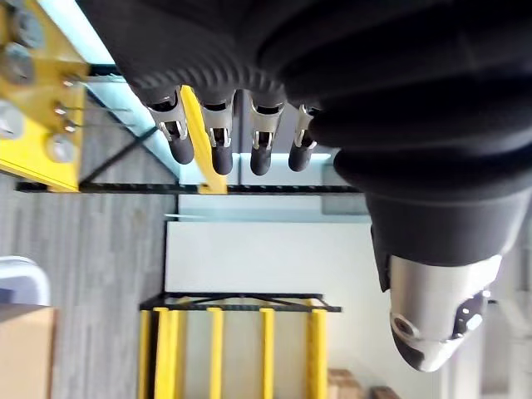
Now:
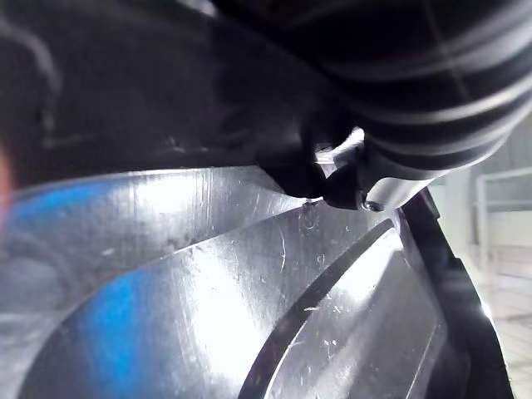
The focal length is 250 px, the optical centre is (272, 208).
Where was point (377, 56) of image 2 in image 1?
on the gripper
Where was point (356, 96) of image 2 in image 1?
on the gripper
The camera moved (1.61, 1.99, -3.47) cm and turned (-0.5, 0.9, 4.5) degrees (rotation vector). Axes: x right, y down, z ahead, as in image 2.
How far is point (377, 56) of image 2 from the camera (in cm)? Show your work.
In image 1: it moves with the camera, so can't triangulate
Depth by eye ≈ 5.4 cm
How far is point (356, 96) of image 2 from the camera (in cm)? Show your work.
In image 1: it moves with the camera, so can't triangulate
Depth by eye ≈ 6.4 cm
